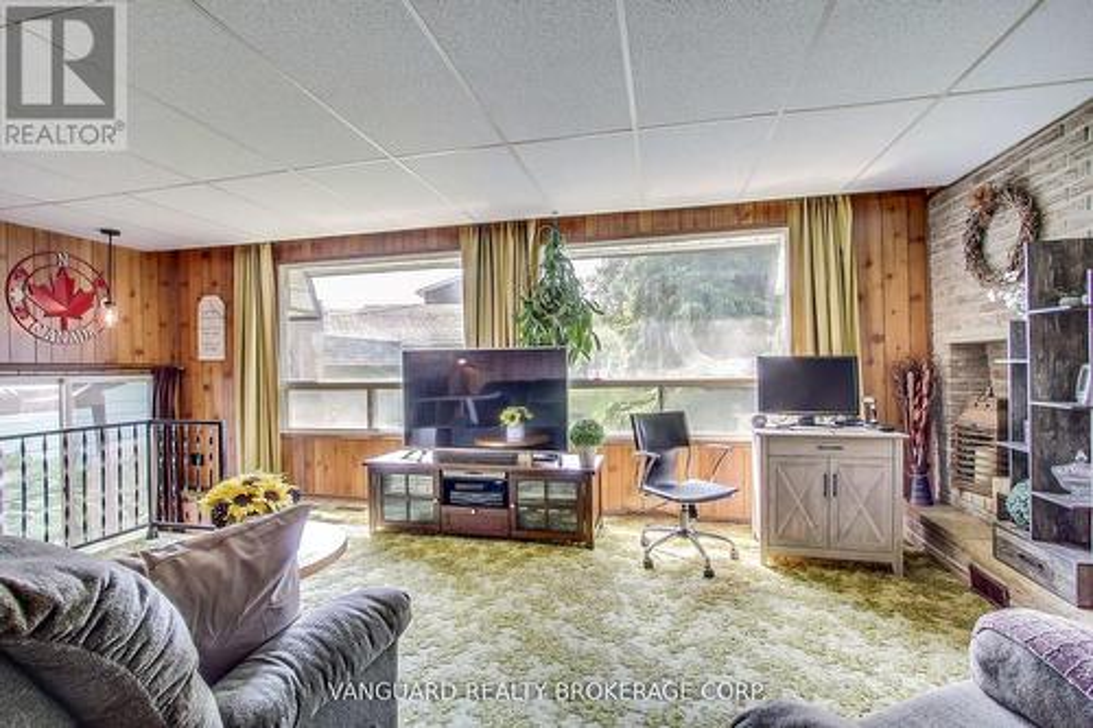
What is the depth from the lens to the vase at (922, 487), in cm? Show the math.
Opposite edges: (921, 472), (920, 505)
Physical span across the view: about 23.2 cm
Span in pixels = sqrt((921 - 920)^2 + (505 - 472)^2) = 33 px
Focal length: about 500 px
Depth = focal length * physical span / span in pixels = 500 * 23.2 / 33 = 351.5 cm
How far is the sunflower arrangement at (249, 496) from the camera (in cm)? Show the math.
Opposite edges: (202, 512), (295, 486)
Physical span across the view: about 38.5 cm
Span in pixels = sqrt((295 - 202)^2 + (512 - 486)^2) = 97 px
Depth = focal length * physical span / span in pixels = 500 * 38.5 / 97 = 198.5 cm
